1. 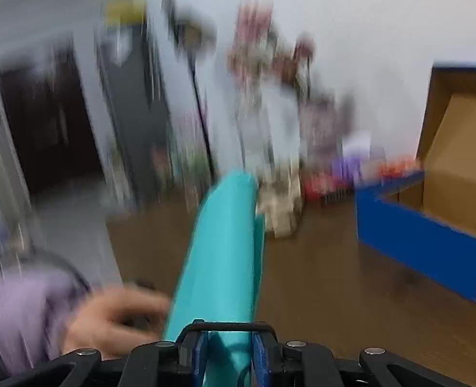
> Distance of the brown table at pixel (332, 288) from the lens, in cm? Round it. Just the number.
52
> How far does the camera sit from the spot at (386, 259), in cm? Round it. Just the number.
57
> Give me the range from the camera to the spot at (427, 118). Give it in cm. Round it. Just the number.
69
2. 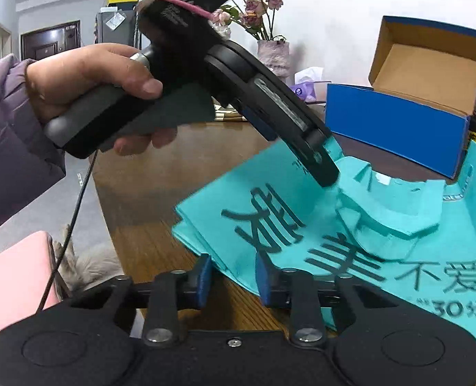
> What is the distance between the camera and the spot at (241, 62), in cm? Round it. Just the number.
14
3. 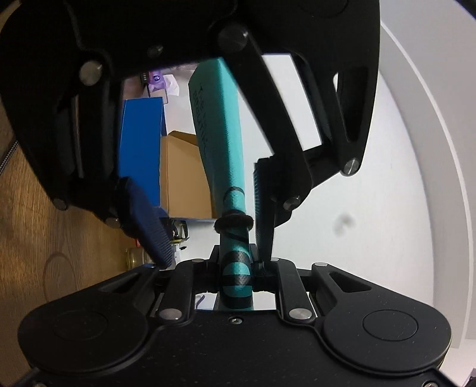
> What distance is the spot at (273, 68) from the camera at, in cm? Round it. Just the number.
121
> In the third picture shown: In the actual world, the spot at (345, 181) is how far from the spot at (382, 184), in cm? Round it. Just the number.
29
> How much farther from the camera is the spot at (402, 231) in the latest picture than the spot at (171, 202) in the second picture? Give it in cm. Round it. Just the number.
78
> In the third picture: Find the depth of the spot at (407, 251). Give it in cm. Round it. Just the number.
103
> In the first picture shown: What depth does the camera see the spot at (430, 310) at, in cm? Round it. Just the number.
43
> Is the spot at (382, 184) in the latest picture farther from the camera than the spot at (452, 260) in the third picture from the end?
yes
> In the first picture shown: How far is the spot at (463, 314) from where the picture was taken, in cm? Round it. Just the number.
40
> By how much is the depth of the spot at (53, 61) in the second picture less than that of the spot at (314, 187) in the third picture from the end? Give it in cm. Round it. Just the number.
71
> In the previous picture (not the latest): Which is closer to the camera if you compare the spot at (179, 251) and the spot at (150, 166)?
spot at (179, 251)
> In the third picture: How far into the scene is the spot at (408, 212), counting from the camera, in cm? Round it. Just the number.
109
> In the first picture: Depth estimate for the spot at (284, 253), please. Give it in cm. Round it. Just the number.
64
